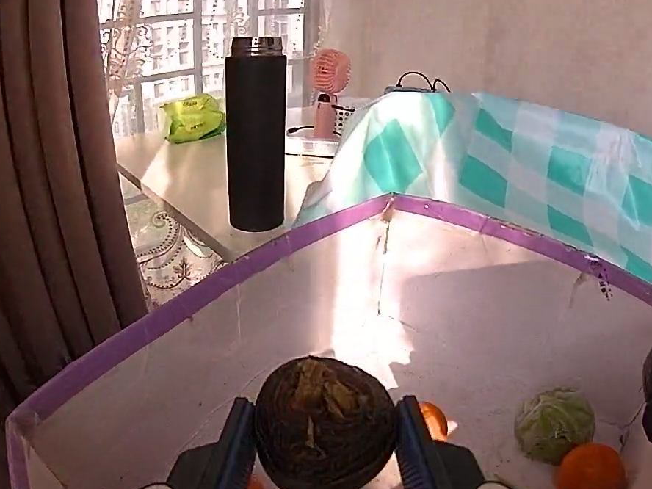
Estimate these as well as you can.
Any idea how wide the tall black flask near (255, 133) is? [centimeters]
6.4
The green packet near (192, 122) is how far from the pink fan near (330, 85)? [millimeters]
293
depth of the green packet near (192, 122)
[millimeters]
853
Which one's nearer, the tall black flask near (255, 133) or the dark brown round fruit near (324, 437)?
dark brown round fruit
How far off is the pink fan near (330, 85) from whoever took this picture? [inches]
31.2
